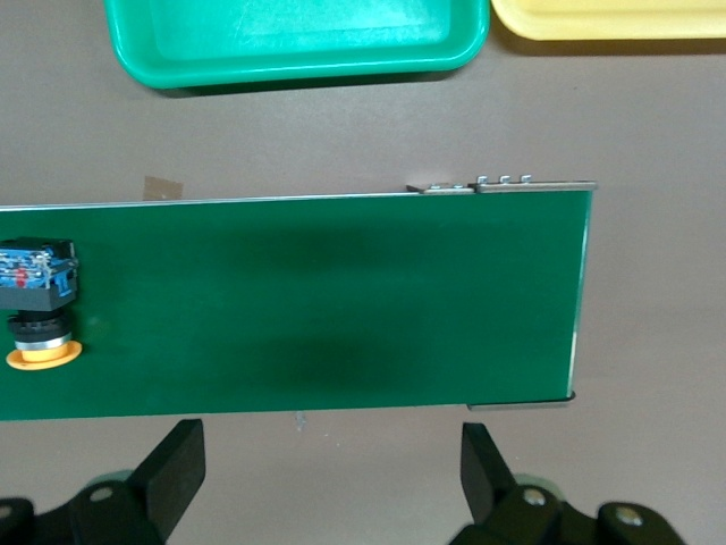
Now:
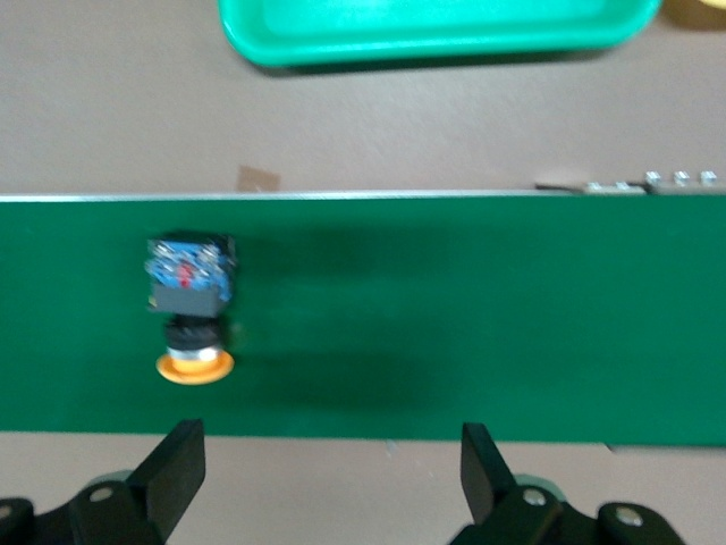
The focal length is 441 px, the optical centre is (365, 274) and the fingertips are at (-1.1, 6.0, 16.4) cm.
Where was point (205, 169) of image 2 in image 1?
[114, 180]
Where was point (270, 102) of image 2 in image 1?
[169, 120]
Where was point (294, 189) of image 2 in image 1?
[193, 196]
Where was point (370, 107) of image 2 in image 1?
[258, 122]
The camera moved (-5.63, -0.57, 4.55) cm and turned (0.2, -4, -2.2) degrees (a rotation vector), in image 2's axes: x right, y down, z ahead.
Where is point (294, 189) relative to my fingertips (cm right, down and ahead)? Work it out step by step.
Match in image 1: (193, 196)
Lens distortion: small
Without the rotation = (193, 196) rotated by (-0.2, 4, 2.2) degrees = (231, 194)
Shift in x = 231 - 294 = -63 px
Pixels from centre = 231 - 365 = -134 px
Depth = (focal length · move right - pixels from centre · move ahead) / shift = (441 · (-5.63) - (-134) · 4.55) / (-63) = (-2482.83 - (-609.7)) / (-63) = -1873.13 / (-63) = 29.7 cm
Right of the camera = (x - centre x) · depth / focal length = (294 - 365) · 29.7 / 441 = -4.8 cm
Down from the camera = (y - centre y) · depth / focal length = (189 - 274) · 29.7 / 441 = -5.7 cm
From the fingertips = (right, down, depth) - fingertips = (-4.8, -5.7, 29.7) - (-1.1, 6.0, 16.4) = (-3.7, -11.7, 13.3) cm
Between the fingers? no
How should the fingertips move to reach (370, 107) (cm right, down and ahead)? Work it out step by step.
Match in image 1: (258, 122)
Lens distortion: small
Without the rotation = (258, 122) rotated by (-0.2, 4, 2.2) degrees = (296, 122)
Shift in x = 296 - 370 = -74 px
Pixels from centre = 296 - 365 = -69 px
Depth = (focal length · move right - pixels from centre · move ahead) / shift = (441 · (-5.63) - (-69) · 4.55) / (-74) = (-2482.83 - (-313.95)) / (-74) = -2168.88 / (-74) = 29.3 cm
Right of the camera = (x - centre x) · depth / focal length = (370 - 365) · 29.3 / 441 = 0.3 cm
Down from the camera = (y - centre y) · depth / focal length = (107 - 274) · 29.3 / 441 = -11.1 cm
From the fingertips = (right, down, depth) - fingertips = (0.3, -11.1, 29.3) - (-1.1, 6.0, 16.4) = (1.4, -17.1, 12.9) cm
Between the fingers? no
